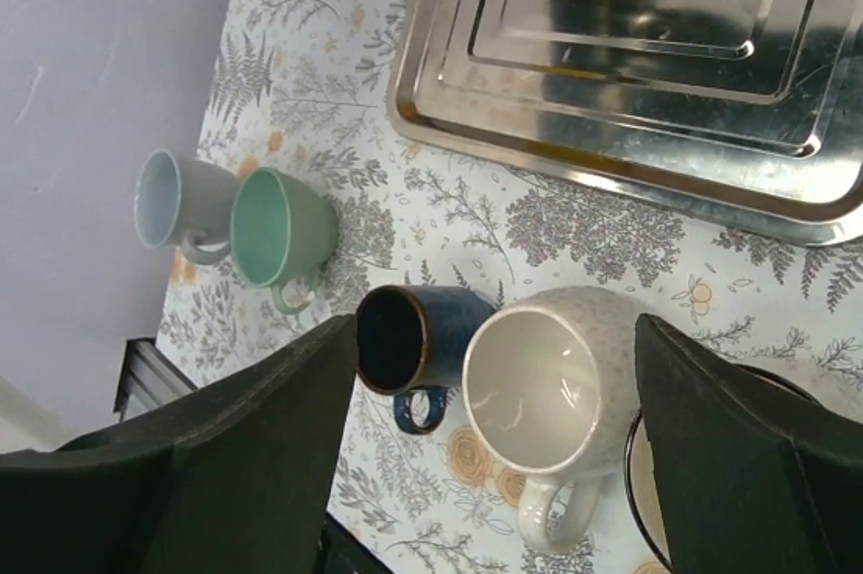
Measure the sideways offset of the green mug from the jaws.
193 mm to the left.
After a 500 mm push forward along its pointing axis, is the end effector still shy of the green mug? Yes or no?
No.
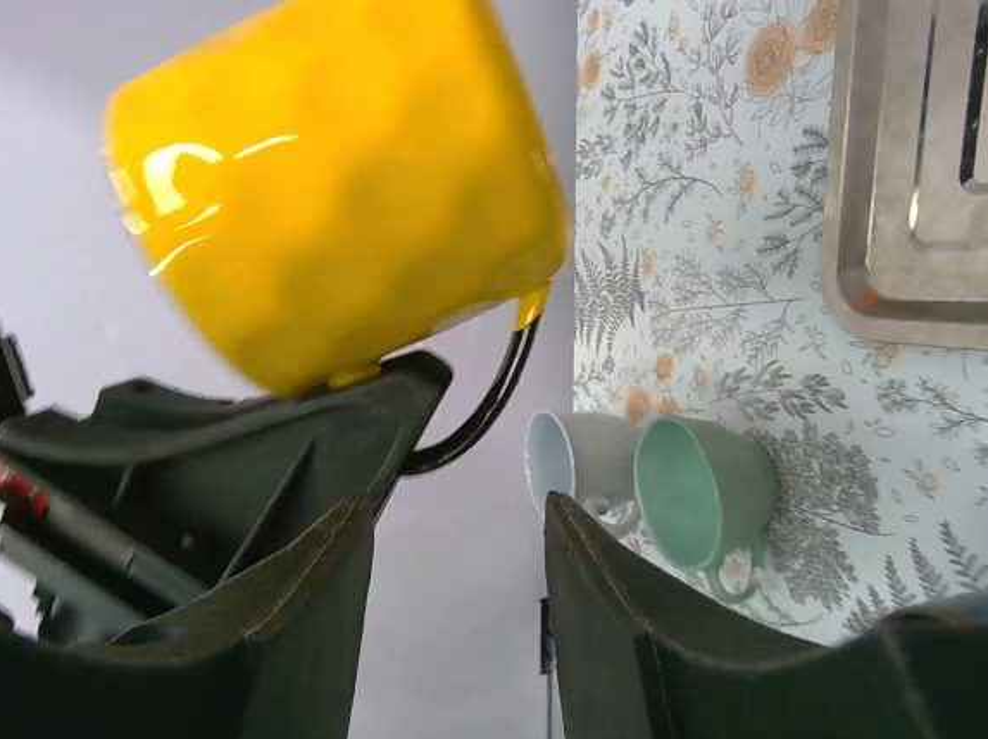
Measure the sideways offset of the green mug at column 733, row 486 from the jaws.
151 mm to the right.
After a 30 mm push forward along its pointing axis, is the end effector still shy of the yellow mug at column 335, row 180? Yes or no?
Yes.
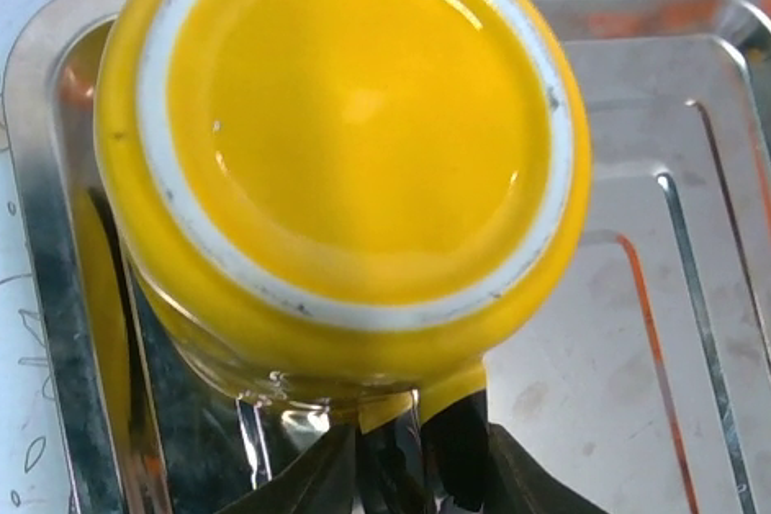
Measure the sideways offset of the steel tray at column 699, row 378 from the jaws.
94 mm to the right.
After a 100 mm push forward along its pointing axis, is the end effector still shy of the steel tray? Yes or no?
No.
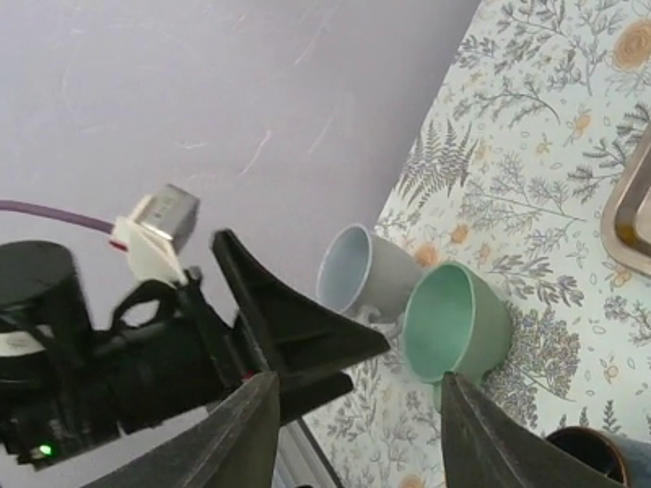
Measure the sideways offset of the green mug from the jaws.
60 mm to the right.
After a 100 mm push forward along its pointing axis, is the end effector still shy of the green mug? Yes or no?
Yes.
